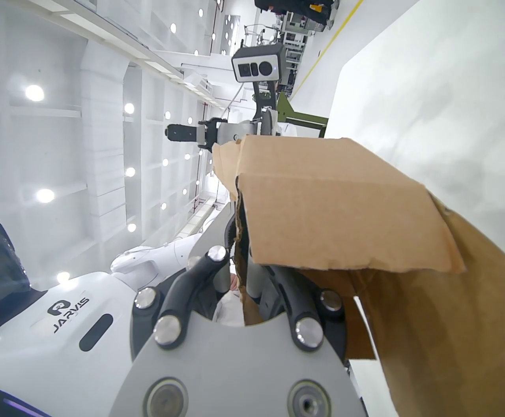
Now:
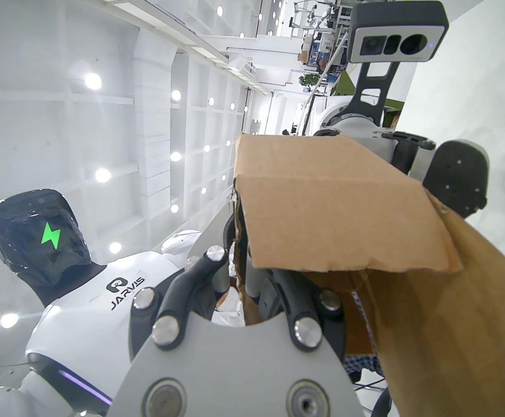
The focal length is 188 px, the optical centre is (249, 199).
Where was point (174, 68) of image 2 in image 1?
[126, 81]
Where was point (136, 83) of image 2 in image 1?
[84, 95]
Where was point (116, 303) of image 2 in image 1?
[59, 326]
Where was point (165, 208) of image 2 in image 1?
[120, 228]
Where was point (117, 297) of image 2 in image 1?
[60, 320]
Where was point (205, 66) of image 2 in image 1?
[160, 80]
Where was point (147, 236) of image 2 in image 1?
[100, 261]
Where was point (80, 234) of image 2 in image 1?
[17, 260]
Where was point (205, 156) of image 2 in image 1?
[163, 171]
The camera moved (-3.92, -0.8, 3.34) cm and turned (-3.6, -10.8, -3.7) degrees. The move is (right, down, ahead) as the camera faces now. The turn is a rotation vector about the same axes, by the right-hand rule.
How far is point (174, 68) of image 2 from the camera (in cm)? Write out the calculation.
Match in image 1: (126, 81)
Lens distortion: too large to triangulate
Depth ≈ 401.5 cm
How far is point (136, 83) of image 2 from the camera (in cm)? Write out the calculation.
Match in image 1: (84, 95)
Lens distortion: too large to triangulate
Depth ≈ 342.0 cm
